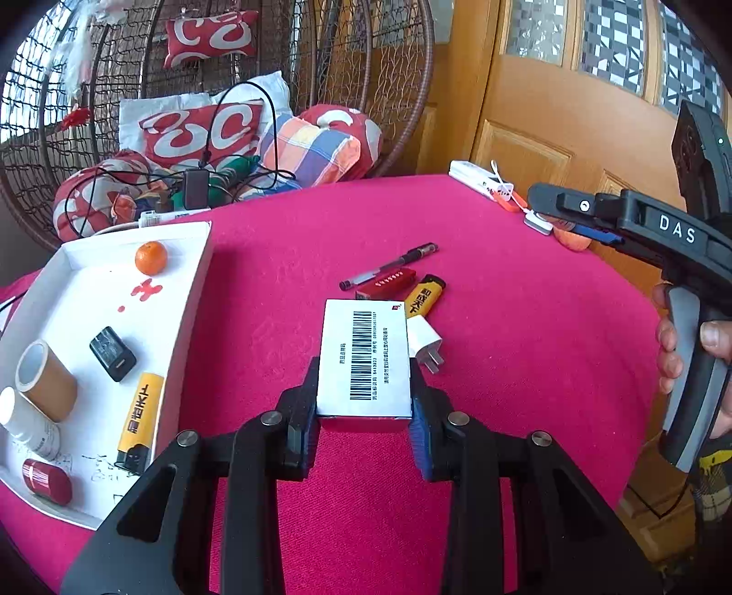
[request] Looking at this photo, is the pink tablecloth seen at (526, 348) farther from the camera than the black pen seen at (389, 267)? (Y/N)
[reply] N
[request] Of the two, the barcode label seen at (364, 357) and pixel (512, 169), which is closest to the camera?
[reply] the barcode label seen at (364, 357)
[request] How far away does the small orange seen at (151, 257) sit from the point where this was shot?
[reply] 23.9 cm
